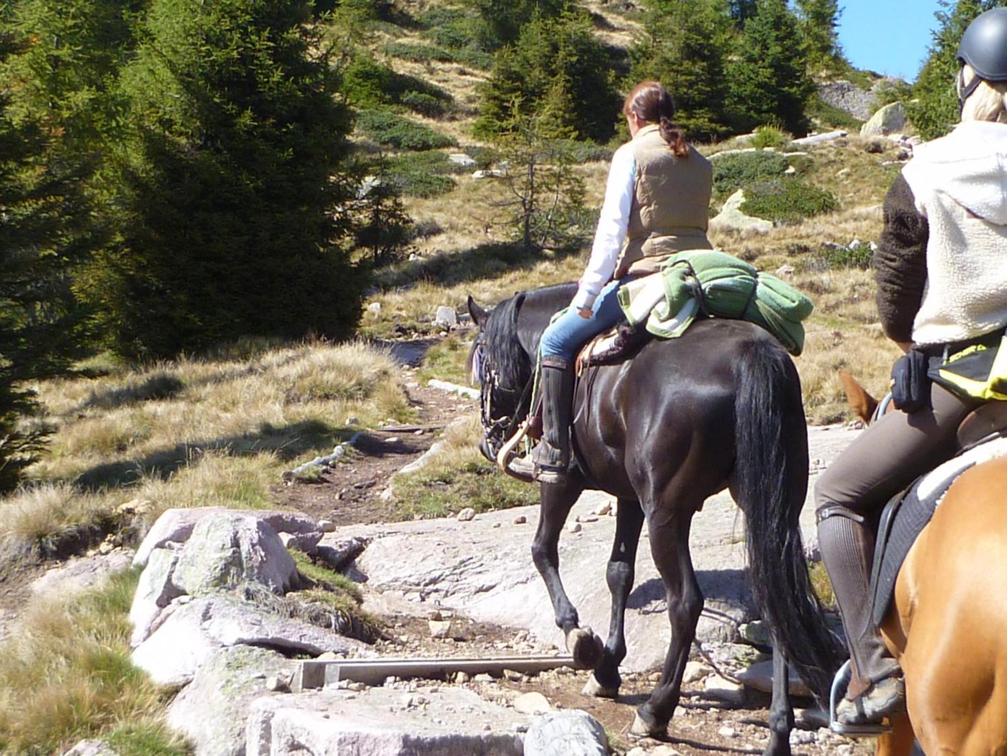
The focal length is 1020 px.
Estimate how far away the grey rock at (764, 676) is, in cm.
522.3
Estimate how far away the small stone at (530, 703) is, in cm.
489.5
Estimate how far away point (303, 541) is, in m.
7.223
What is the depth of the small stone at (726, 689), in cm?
531.2
